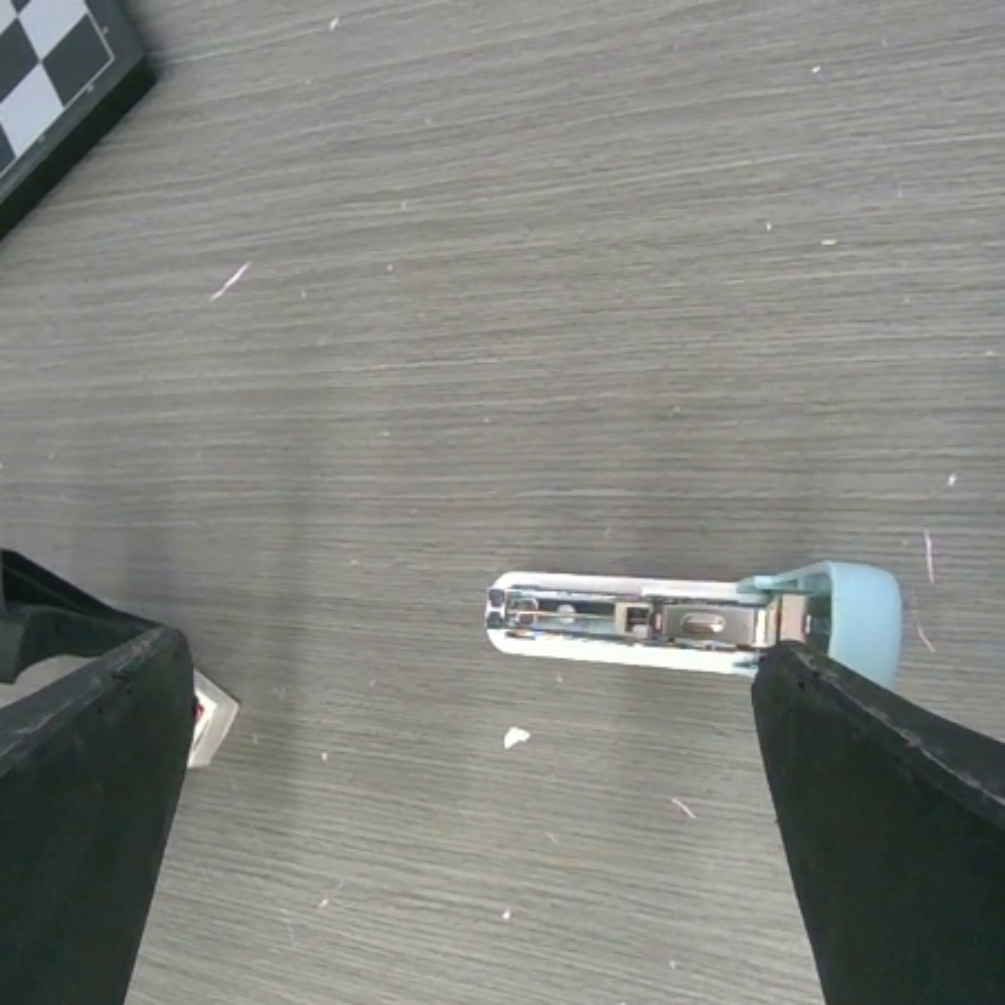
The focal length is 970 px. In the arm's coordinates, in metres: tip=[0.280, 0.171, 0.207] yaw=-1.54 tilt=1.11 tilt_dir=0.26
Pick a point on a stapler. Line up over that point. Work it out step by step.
Stapler: at (672, 617)
Where the gripper would land: (725, 695)
Gap right in the picture ~ -0.009 m
Gap up in the picture ~ 0.024 m
Picture right, in the arm's axes = (cos(yaw), sin(yaw)) = (cos(-1.54), sin(-1.54)) = (0.031, -1.000)
Picture up, in the arm's axes = (-sin(yaw), cos(yaw)) = (1.000, 0.031)
Move = gap right * picture right + gap up * picture up = -0.009 * (0.031, -1.000) + 0.024 * (1.000, 0.031) = (0.024, 0.010) m
Target = tip + move = (0.280, 0.171) + (0.024, 0.010) = (0.304, 0.181) m
Distance to move = sqrt(0.024**2 + 0.010**2) = 0.026 m
Lined up to begin with (within 0.02 m)? 0.026 >= 0.02, so no
